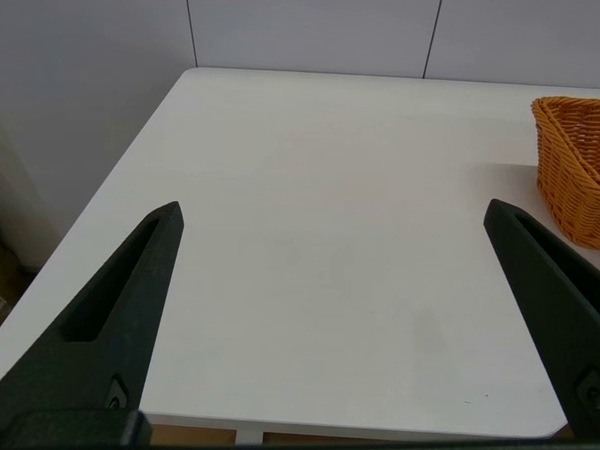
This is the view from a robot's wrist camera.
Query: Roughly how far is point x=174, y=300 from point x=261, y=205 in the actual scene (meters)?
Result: 0.143
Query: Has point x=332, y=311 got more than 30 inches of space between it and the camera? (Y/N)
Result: N
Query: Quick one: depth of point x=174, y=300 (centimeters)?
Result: 34.3
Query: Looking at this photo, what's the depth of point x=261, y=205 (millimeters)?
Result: 438
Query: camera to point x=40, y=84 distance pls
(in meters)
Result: 0.711
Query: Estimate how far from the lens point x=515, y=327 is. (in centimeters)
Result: 33.4
